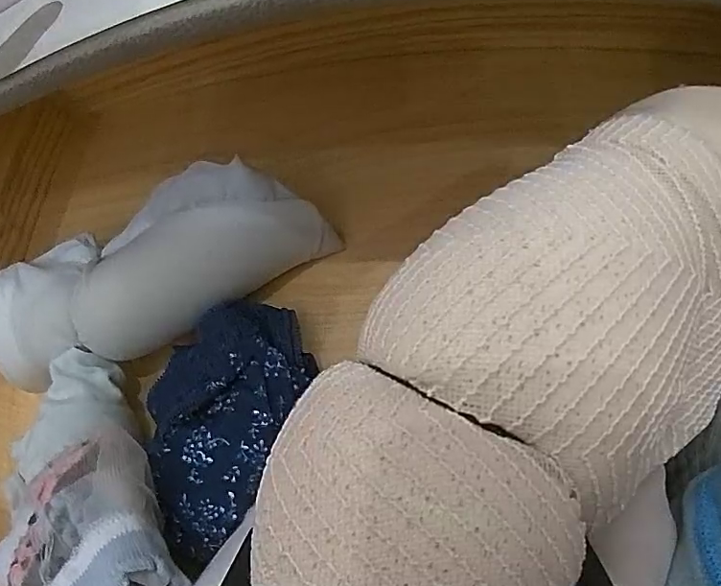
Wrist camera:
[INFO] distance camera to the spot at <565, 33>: 241 mm.
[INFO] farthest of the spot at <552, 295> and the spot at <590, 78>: The spot at <590, 78>.
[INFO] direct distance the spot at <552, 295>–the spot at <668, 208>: 29 mm.
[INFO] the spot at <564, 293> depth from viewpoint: 85 mm.
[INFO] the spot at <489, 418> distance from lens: 80 mm.
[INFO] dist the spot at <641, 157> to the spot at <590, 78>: 165 mm.
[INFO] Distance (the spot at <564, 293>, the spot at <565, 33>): 207 mm.
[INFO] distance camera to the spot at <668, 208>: 90 mm.
